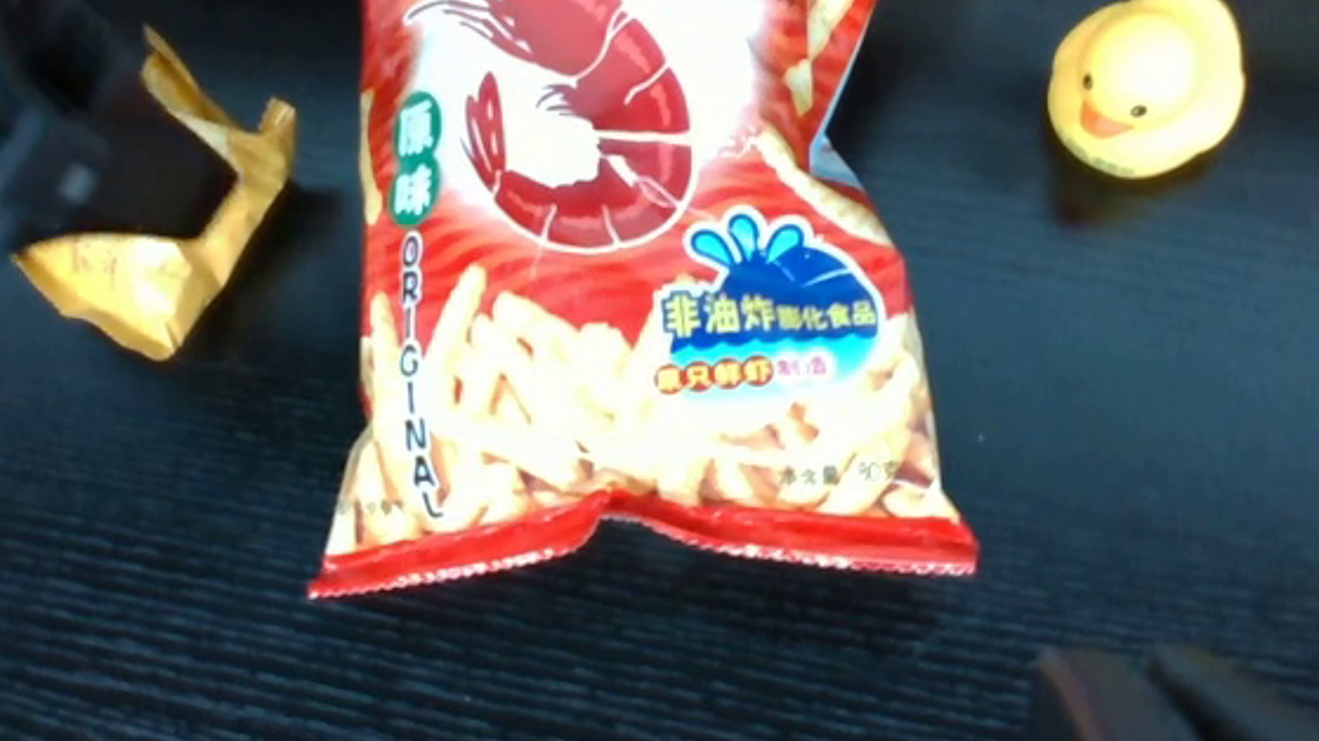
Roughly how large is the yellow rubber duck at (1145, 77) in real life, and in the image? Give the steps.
Actual size ≈ 4.5 cm
Edge pixels: (1122, 4), (1174, 168)
Size in pixels = √((1174 - 1122)² + (168 - 4)²) = 172 px
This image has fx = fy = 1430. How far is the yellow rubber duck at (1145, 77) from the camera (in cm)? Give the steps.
Depth = focal length × actual size / size in pixels = 1430 × 4.5 / 172 = 37.4 cm
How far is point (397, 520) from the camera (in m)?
0.35
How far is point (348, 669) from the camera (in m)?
0.37
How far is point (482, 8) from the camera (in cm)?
36.0
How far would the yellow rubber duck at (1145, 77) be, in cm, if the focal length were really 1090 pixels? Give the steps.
Depth = focal length × actual size / size in pixels = 1090 × 4.5 / 172 = 28.5 cm
